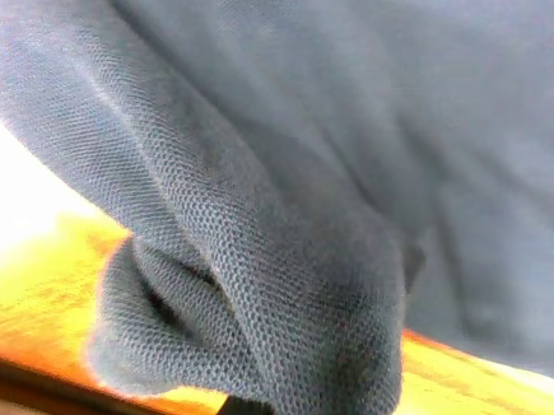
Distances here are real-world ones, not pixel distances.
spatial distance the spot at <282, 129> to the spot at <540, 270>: 16.9 cm
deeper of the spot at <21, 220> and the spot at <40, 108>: the spot at <21, 220>
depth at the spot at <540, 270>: 22.8 cm
